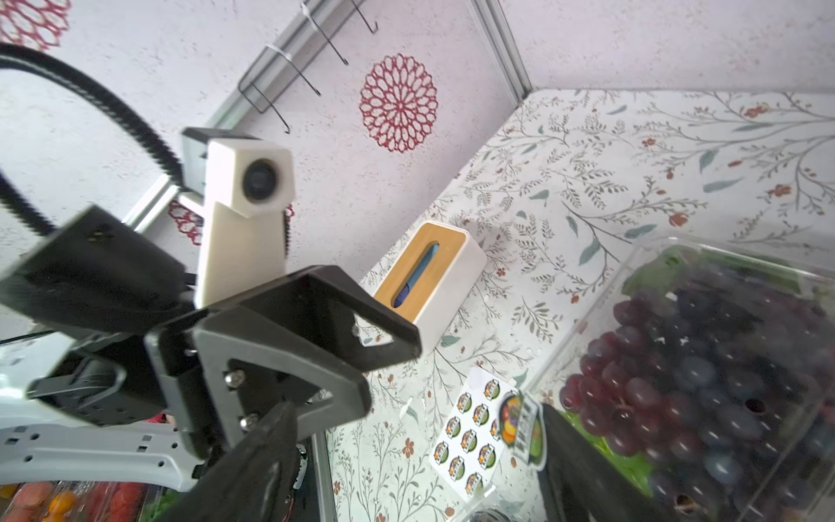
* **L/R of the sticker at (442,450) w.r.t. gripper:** right
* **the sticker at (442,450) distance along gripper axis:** 6 inches
